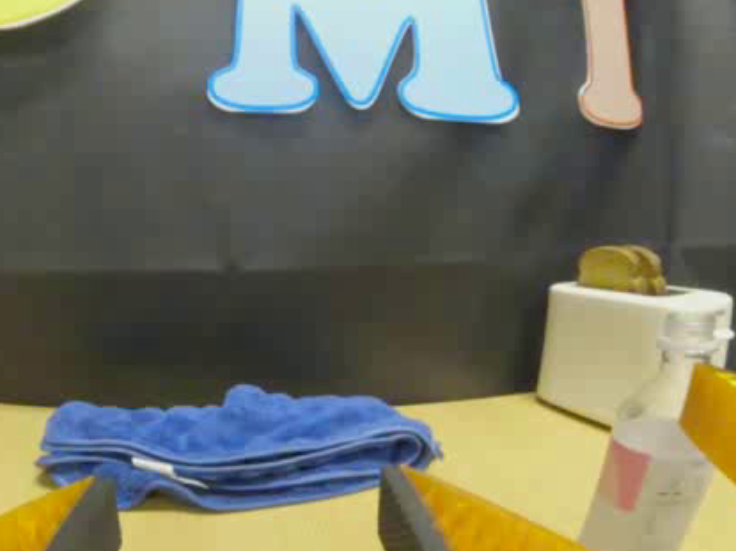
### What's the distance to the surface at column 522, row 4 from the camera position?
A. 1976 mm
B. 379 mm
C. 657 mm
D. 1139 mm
C

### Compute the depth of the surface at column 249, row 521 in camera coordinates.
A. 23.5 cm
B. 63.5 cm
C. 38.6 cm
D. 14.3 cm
C

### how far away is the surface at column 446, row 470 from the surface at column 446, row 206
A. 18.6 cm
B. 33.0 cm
B

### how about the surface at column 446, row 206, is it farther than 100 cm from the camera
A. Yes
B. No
B

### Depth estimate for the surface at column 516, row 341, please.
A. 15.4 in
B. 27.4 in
B

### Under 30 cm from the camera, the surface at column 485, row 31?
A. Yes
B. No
B

